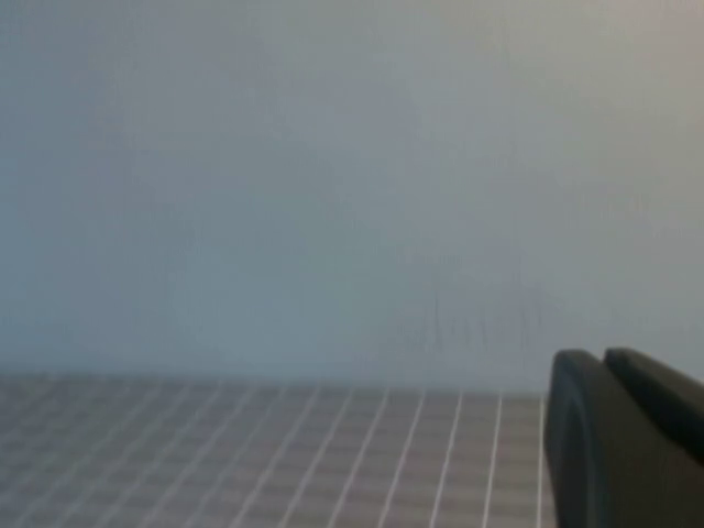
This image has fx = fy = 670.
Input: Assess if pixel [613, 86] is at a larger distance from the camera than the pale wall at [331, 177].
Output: no
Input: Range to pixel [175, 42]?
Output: 31.8 inches
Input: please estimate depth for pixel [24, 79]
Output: 34.6 inches
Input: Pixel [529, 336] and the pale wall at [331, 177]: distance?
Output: 12.1 inches
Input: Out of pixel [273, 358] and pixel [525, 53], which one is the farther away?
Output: pixel [273, 358]
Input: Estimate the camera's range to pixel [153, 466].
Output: 32.0 inches
